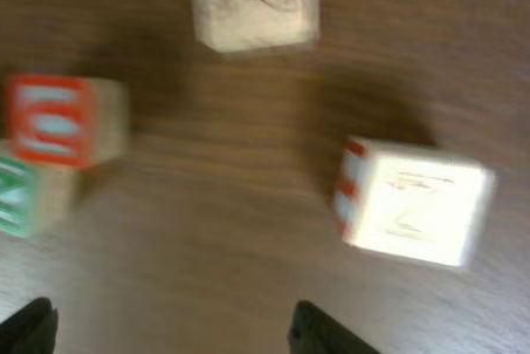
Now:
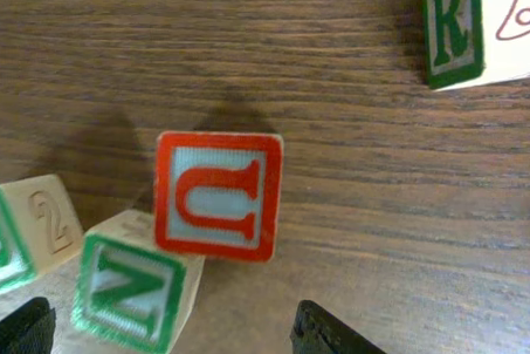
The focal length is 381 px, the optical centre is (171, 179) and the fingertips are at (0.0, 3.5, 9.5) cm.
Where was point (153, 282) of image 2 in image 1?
[17, 183]
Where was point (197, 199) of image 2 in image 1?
[40, 123]
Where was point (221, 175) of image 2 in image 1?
[56, 106]
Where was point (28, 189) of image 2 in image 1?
out of view
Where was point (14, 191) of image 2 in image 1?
out of view
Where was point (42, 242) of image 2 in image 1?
out of view
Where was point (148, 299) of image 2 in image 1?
[13, 194]
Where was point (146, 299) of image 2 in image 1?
[13, 194]
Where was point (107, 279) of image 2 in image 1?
out of view
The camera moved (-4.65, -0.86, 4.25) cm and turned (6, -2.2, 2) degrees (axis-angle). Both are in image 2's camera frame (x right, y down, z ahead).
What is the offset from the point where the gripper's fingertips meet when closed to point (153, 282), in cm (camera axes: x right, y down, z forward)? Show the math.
Same point in image 1: (17, 183)
Lens distortion: small
Corrected for the turn = (17, 183) rotated by (-6, 2.2, -2) degrees = (34, 228)
Shift in x = 34 - 153 = -119 px
Pixels from centre = 34 - 171 = -137 px
Depth = (focal length * move right - pixels from centre * move ahead) / shift = (381 * (-4.65) - (-137) * 4.25) / (-119) = (-1771.65 - (-582.25)) / (-119) = -1189.4 / (-119) = 10.0 cm
Right of the camera = (x - centre x) * depth / focal length = (153 - 171) * 10.0 / 381 = -0.5 cm
Down from the camera = (y - centre y) * depth / focal length = (282 - 179) * 10.0 / 381 = 2.7 cm
Offset = (right, down, depth) - fingertips = (-0.5, 2.7, 10.0) - (0.0, 3.5, 9.5) = (-0.5, -0.8, 0.5) cm
Between the fingers? maybe
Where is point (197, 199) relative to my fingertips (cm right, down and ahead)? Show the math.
Same point in image 1: (40, 123)
Lens distortion: small
Corrected for the turn = (40, 123) rotated by (-6, 2.2, -2) degrees = (56, 168)
Shift in x = 56 - 197 = -141 px
Pixels from centre = 56 - 171 = -115 px
Depth = (focal length * move right - pixels from centre * move ahead) / shift = (381 * (-4.65) - (-115) * 4.25) / (-141) = (-1771.65 - (-488.75)) / (-141) = -1282.9 / (-141) = 9.1 cm
Right of the camera = (x - centre x) * depth / focal length = (197 - 171) * 9.1 / 381 = 0.6 cm
Down from the camera = (y - centre y) * depth / focal length = (199 - 179) * 9.1 / 381 = 0.5 cm
Offset = (right, down, depth) - fingertips = (0.6, 0.5, 9.1) - (0.0, 3.5, 9.5) = (0.6, -3.0, -0.4) cm
Between the fingers? no
